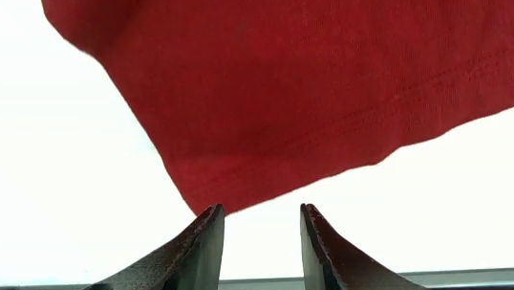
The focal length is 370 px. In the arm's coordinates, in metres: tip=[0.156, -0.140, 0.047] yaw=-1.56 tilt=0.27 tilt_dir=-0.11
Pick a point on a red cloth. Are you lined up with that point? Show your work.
Red cloth: pixel (280, 49)
Where the gripper would land: (262, 152)
Offset right in the image ≈ 0.008 m
Offset up in the image ≈ 0.052 m
Image right, in the arm's axes = (cos(yaw), sin(yaw)) = (cos(-1.56), sin(-1.56)) = (0.011, -1.000)
Image up, in the arm's axes = (-sin(yaw), cos(yaw)) = (1.000, 0.011)
Move = offset right × image right + offset up × image up = 0.008 × (0.011, -1.000) + 0.052 × (1.000, 0.011) = (0.052, -0.007) m
Goal = tip + move = (0.156, -0.140) + (0.052, -0.007) = (0.208, -0.147) m
Length of the move = √(0.052² + (-0.007)²) = 0.052 m
Lined up (within 0.02 m)? 0.052 ≥ 0.02, so no
